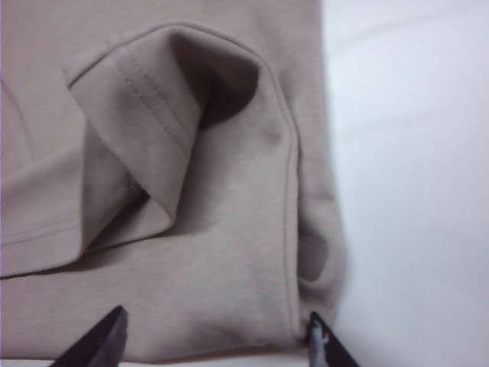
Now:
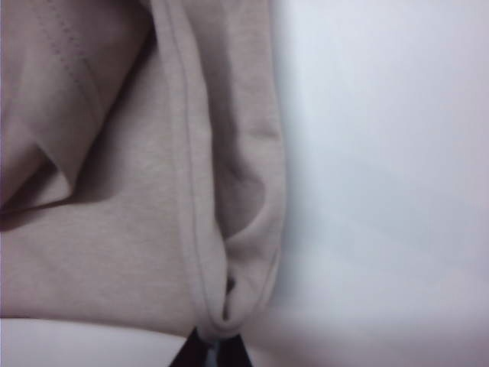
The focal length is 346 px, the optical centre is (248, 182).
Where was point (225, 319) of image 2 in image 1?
on the gripper
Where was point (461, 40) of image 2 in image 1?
out of view
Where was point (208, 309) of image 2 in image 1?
moved
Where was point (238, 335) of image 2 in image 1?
on the gripper
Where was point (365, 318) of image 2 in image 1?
out of view
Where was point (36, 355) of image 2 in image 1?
out of view
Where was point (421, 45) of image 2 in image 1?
out of view
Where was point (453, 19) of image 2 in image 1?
out of view
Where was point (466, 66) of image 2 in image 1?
out of view
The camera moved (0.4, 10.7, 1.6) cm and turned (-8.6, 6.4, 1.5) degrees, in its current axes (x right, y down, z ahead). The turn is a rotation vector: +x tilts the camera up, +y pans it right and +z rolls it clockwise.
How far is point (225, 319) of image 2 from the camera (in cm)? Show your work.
In image 1: it moves with the camera, so can't triangulate
Depth by eye ≈ 10.2 cm
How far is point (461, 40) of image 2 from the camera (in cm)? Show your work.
In image 1: out of view, so can't triangulate
Depth by eye ≈ 10.6 cm
